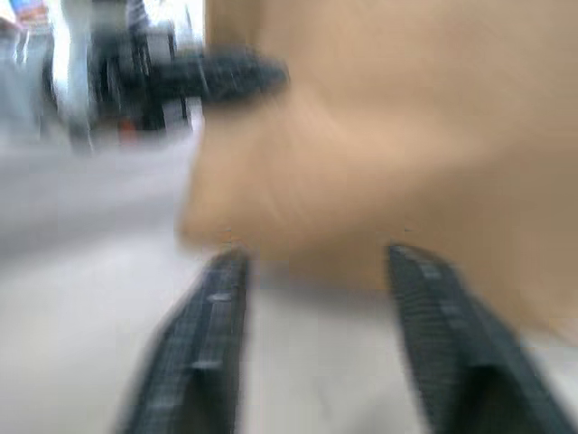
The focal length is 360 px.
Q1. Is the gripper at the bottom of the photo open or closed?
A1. The gripper is open, with a wide gap between its two fingers.

Q2. Looking at this photo, what's the depth of the surface at <170, 96>? (in mm)
A2. 206 mm or so.

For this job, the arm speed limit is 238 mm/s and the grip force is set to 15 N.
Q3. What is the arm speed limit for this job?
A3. 238 mm/s

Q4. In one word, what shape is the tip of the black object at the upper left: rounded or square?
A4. Rounded

Q5. Please determine whether the surface at <460, 355> is closer to the camera than the surface at <407, 265>.
A5. Yes

Q6. Find the depth of the spot at <388, 136>. (in mm)
A6. It's 135 mm away.

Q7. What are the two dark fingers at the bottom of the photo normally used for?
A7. Gripping and picking up objects

